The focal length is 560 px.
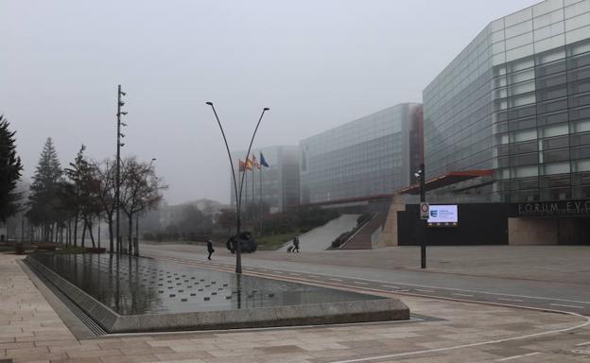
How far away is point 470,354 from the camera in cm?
887

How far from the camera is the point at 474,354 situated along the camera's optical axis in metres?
8.87

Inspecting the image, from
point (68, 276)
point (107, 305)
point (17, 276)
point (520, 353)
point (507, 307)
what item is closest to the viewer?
point (520, 353)

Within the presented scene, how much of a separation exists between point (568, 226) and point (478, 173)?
1088 centimetres

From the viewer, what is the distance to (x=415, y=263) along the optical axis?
3647cm

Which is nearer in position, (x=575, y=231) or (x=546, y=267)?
(x=546, y=267)

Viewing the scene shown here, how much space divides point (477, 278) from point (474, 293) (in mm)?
6989

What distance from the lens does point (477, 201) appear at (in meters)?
60.6

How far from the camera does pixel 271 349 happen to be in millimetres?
9055

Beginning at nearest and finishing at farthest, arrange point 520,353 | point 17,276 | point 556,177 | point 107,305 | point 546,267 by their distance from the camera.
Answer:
1. point 520,353
2. point 107,305
3. point 17,276
4. point 546,267
5. point 556,177

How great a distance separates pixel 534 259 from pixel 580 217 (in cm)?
2806

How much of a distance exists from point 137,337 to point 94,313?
2740mm

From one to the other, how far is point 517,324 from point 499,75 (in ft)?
188

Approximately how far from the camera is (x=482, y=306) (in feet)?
50.2

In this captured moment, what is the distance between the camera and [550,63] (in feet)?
196

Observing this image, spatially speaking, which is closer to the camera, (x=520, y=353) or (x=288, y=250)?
(x=520, y=353)

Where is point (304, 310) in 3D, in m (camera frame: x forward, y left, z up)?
(11.86, -0.21, -2.72)

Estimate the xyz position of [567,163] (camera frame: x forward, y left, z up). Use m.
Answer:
(57.41, -27.85, 1.88)

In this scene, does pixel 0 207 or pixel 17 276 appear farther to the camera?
pixel 0 207

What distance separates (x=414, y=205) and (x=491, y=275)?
33131 mm

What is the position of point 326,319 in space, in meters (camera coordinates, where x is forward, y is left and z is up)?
(11.97, -0.67, -2.95)

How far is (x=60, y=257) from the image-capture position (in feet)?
126

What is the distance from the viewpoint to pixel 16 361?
7.83 meters
